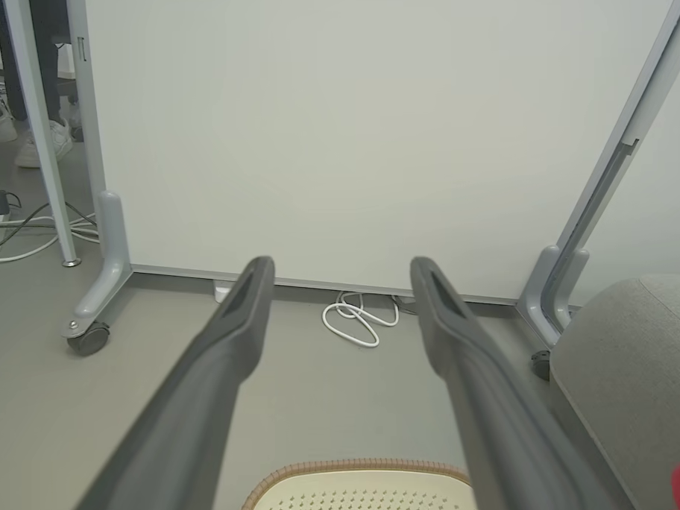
Where along the depth axis is the point at (228,235), counting from the camera (centimetres)? Return JSON.
Answer: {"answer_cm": 76.9}
Find the depth of the point at (58,221). Report lengths in centimetres. Return JSON.
Answer: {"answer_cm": 83.5}
Give the depth of the point at (524,350) relative to the camera. Report lengths in centimetres. Return JSON.
Answer: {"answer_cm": 86.1}
Now find how far the point at (678,95) is from the point at (228,235). Report lengths in centimetres. Return JSON.
Answer: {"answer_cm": 92.7}
Which lies at the greater depth: the point at (548,70) or the point at (120,267)? Return JSON.
Answer: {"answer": "point at (120,267)"}
How much distance separates the camera from the point at (678,95) (centimetres)? Return JSON.
Answer: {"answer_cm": 63.9}
